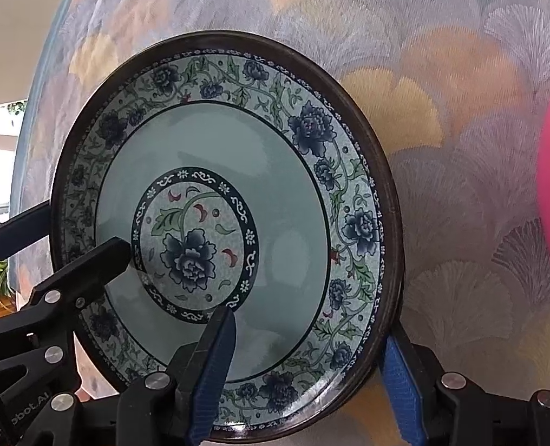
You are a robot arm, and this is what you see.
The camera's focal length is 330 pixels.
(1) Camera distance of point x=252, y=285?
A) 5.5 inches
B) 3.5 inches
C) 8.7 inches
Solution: A) 5.5 inches
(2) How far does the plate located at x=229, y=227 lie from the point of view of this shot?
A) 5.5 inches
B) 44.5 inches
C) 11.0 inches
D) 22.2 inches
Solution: A) 5.5 inches
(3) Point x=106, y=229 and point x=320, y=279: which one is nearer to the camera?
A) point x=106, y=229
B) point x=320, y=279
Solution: B) point x=320, y=279
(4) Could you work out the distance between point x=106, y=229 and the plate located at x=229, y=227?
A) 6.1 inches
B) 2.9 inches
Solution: B) 2.9 inches
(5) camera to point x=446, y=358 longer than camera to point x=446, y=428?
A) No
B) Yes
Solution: B) Yes
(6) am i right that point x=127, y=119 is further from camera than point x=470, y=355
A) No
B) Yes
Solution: B) Yes
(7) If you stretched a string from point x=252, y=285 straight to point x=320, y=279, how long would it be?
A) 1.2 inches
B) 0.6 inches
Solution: A) 1.2 inches
